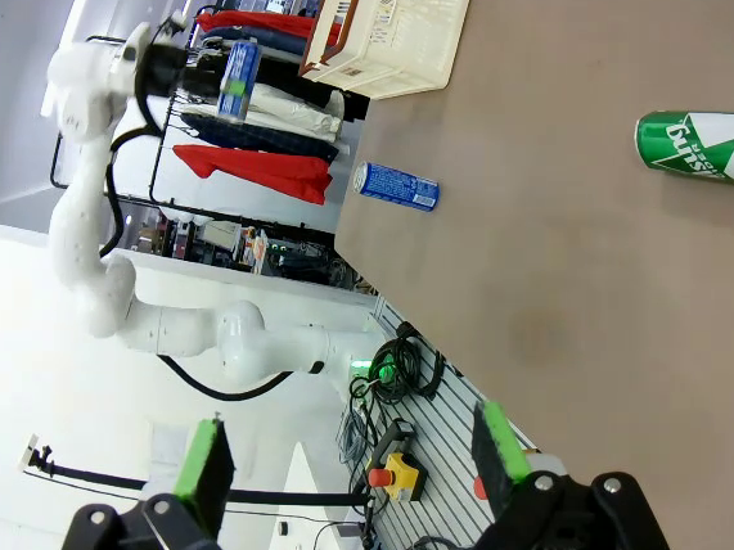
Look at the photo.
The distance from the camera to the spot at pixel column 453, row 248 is 0.672m.
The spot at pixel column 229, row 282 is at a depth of 2.088m.
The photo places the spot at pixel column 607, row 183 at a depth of 0.416m.
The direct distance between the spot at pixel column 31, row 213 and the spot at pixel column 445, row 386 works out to 3.412m.
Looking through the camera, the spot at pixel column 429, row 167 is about 0.784m away.
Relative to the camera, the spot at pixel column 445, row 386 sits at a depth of 0.872m.
